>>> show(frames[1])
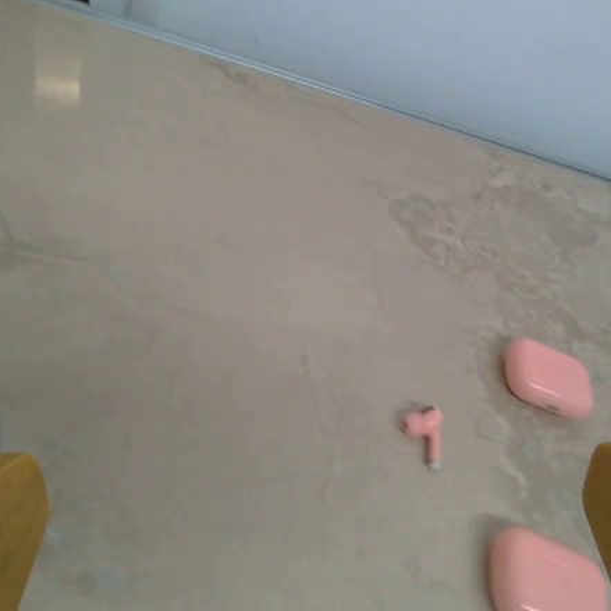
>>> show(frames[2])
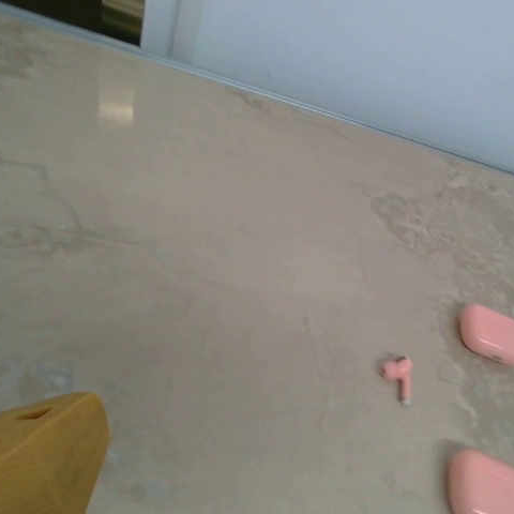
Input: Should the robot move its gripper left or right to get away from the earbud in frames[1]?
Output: Left
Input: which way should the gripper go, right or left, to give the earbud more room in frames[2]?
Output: Left
